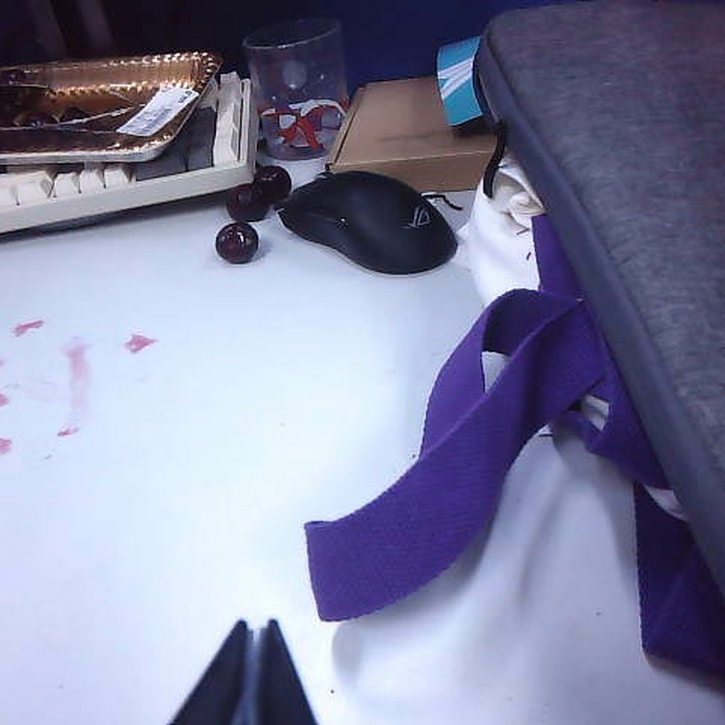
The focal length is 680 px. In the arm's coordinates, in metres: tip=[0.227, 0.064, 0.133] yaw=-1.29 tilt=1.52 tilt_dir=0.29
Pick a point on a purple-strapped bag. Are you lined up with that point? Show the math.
Purple-strapped bag: at (493, 452)
Where the gripper would land if lowered straight down: below the image
Offset right in the image ≈ 0.050 m
Offset up in the image ≈ 0.104 m
Image right, in the arm's axes = (cos(yaw), sin(yaw)) = (cos(-1.29), sin(-1.29)) = (0.277, -0.961)
Image up, in the arm's axes = (-sin(yaw), cos(yaw)) = (0.961, 0.277)
Move = offset right × image right + offset up × image up = 0.050 × (0.277, -0.961) + 0.104 × (0.961, 0.277) = (0.114, -0.019) m
Goal = tip + move = (0.227, 0.064) + (0.114, -0.019) = (0.341, 0.045) m
Length of the move = √(0.114² + (-0.019)²) = 0.116 m
Lined up (within 0.02 m)? 0.116 ≥ 0.02, so no
